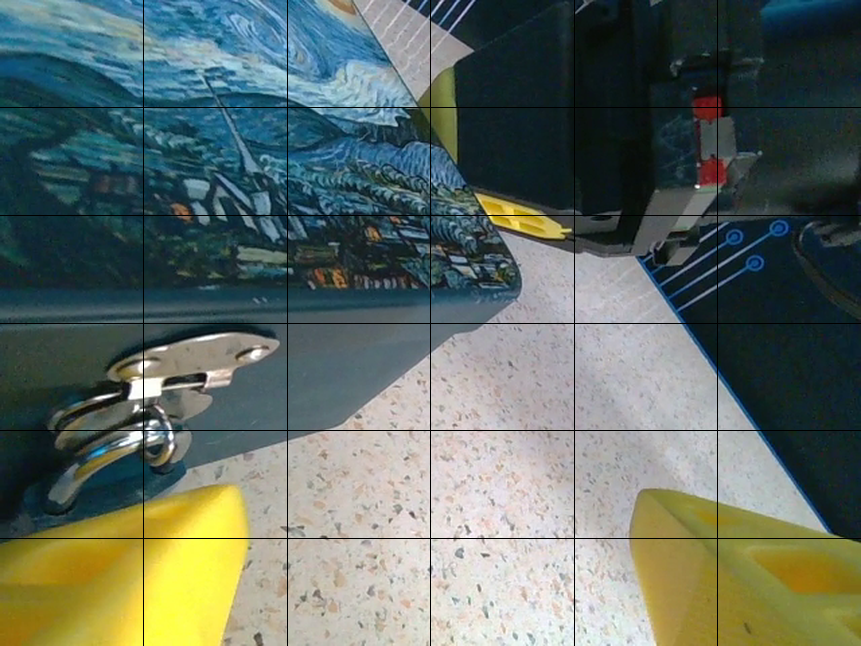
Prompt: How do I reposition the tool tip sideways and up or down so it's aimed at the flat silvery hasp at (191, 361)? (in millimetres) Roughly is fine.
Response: left: 33 / up: 37

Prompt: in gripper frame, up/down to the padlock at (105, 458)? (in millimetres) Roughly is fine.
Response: up: 22

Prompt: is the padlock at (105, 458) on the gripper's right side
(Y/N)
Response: N

